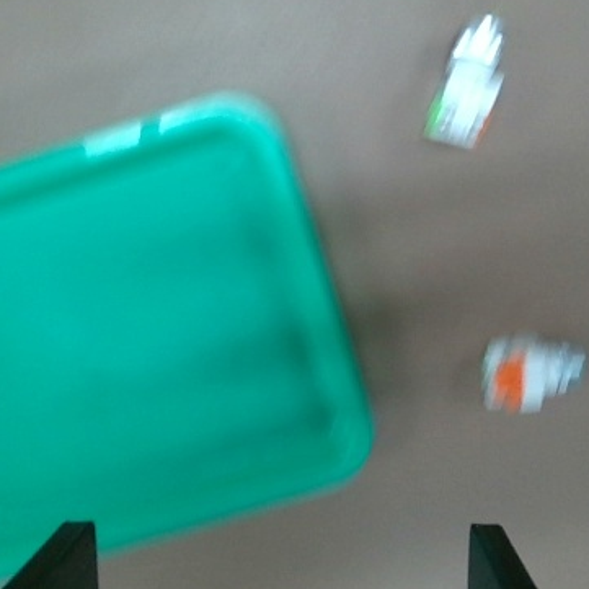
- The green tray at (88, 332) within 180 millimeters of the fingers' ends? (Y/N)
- N
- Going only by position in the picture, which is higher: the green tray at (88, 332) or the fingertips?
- the green tray at (88, 332)
